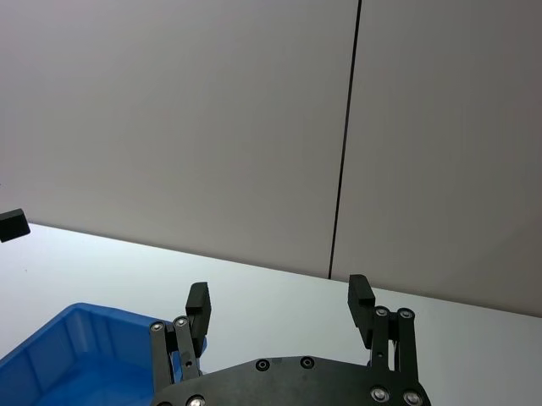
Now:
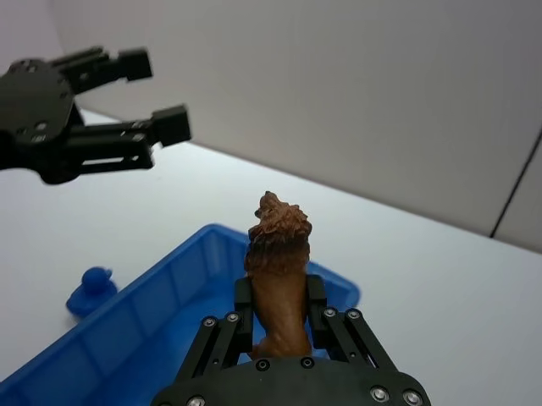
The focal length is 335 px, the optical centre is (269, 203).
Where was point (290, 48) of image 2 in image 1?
[148, 142]
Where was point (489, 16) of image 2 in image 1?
[284, 120]
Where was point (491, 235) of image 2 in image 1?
[329, 277]
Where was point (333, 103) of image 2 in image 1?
[190, 184]
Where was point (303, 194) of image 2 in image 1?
[174, 264]
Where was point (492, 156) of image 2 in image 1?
[311, 215]
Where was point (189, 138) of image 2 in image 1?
[29, 233]
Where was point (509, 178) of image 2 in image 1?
[325, 230]
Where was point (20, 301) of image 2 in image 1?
out of view
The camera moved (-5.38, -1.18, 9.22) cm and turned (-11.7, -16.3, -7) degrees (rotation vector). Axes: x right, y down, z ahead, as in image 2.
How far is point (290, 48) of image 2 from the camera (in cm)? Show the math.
Same point in image 1: (148, 142)
Lens distortion: small
Without the rotation = (148, 142) rotated by (11.7, 16.3, 7) degrees = (256, 64)
Disparity in x = 256 - 290 = -34 px
Pixels from centre = 256 - 269 = -13 px
Depth = (focal length * move right - pixels from centre * move ahead) / disparity = (335 * (-5.38) - (-13) * 9.22) / (-34) = (-1802.3 - (-119.86)) / (-34) = -1682.44 / (-34) = 49.5 cm
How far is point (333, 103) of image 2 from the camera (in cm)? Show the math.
Same point in image 1: (190, 184)
Lens distortion: small
Without the rotation = (190, 184) rotated by (11.7, 16.3, 7) degrees = (293, 111)
Disparity in x = 293 - 333 = -40 px
Pixels from centre = 293 - 269 = 24 px
Depth = (focal length * move right - pixels from centre * move ahead) / disparity = (335 * (-5.38) - 24 * 9.22) / (-40) = (-1802.3 - 221.28) / (-40) = -2023.58 / (-40) = 50.6 cm
